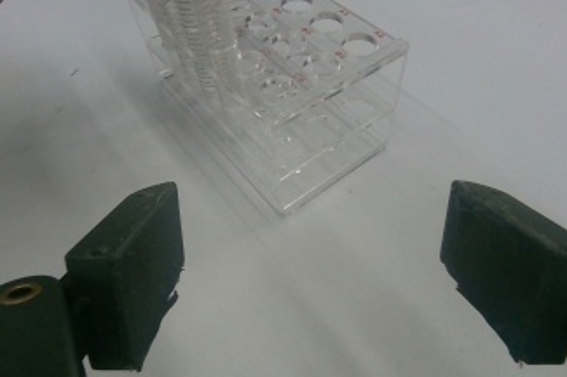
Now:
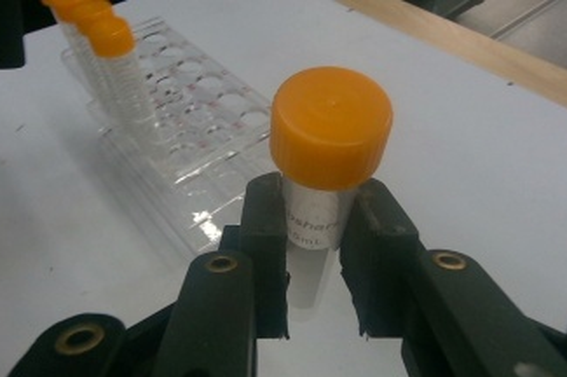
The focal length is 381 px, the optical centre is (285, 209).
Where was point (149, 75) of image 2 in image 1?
[227, 1]
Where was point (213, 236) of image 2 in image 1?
[301, 194]
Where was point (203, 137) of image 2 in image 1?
[297, 70]
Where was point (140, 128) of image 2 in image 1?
[219, 60]
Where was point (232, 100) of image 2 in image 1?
[328, 26]
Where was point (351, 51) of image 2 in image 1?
out of view
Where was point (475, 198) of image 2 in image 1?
out of view
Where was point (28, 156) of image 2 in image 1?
[86, 101]
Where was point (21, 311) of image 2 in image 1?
hidden
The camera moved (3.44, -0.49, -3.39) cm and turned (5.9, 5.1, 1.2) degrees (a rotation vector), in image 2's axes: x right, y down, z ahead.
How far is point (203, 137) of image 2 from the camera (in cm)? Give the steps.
Same point in image 1: (297, 70)
Lens distortion: small
With the camera's turn undone = (297, 70) rotated by (-5.9, -5.1, -1.2) degrees = (261, 113)
Parallax in x = 261 - 203 = 58 px
Pixels from centre = 261 - 285 = -24 px
Depth = (focal length * move right - pixels from centre * move ahead) / parallax = (381 * 3.44 - (-24) * (-3.39)) / 58 = (1310.64 - 81.36) / 58 = 1229.28 / 58 = 21.2 cm
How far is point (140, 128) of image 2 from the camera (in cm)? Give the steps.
Same point in image 1: (219, 60)
Lens distortion: small
With the camera's turn undone = (219, 60) rotated by (-5.9, -5.1, -1.2) degrees = (184, 103)
Parallax in x = 184 - 140 = 44 px
Pixels from centre = 184 - 285 = -101 px
Depth = (focal length * move right - pixels from centre * move ahead) / parallax = (381 * 3.44 - (-101) * (-3.39)) / 44 = (1310.64 - 342.39) / 44 = 968.25 / 44 = 22.0 cm
